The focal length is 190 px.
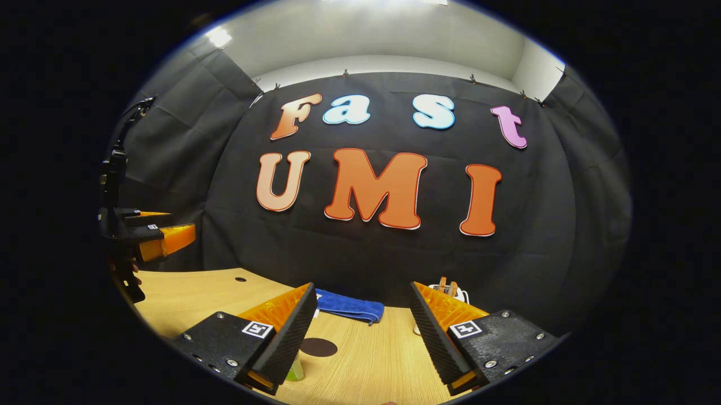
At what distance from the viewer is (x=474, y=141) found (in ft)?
1.953

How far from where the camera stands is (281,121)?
2.880 ft

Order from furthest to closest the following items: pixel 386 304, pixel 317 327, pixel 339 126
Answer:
pixel 339 126, pixel 386 304, pixel 317 327

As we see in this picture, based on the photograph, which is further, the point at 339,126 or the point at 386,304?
the point at 339,126

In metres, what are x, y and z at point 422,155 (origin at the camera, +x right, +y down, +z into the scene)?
(0.227, -0.224, 0.634)

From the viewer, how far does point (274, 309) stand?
0.090 meters

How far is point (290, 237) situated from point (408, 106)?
848mm

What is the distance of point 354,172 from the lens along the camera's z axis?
2.220 ft

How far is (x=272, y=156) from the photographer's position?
2.614ft

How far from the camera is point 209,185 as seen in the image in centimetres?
79.8

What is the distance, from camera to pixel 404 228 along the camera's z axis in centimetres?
60.6

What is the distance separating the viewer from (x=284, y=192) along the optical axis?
73.4 cm

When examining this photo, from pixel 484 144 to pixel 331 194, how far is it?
676 millimetres

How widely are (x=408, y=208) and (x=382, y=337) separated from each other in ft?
1.609

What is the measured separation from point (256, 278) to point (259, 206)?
388 mm

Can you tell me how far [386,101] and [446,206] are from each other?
2.054 feet

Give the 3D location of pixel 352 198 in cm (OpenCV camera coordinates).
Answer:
(-3.7, -3.9, 66.6)

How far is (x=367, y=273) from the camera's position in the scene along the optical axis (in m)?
0.630

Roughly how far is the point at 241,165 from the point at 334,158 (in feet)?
1.953

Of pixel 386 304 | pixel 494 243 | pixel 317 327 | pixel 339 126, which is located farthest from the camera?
pixel 339 126

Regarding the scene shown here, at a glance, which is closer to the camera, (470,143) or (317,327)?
(317,327)

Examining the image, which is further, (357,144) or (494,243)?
(357,144)

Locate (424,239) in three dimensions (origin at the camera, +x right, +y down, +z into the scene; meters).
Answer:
(0.214, 0.124, 0.591)
